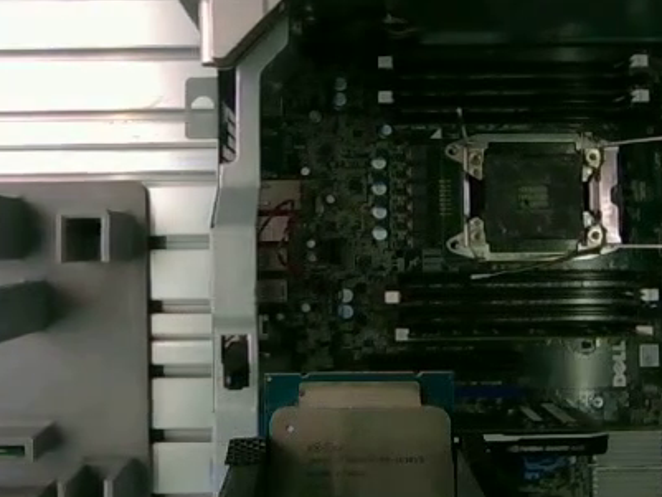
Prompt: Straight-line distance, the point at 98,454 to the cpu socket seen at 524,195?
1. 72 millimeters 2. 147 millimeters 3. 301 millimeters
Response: 3. 301 millimeters

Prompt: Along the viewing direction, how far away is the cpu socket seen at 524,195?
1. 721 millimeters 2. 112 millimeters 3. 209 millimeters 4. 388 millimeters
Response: 4. 388 millimeters

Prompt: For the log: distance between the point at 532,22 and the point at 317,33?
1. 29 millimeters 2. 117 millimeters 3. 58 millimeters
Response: 2. 117 millimeters

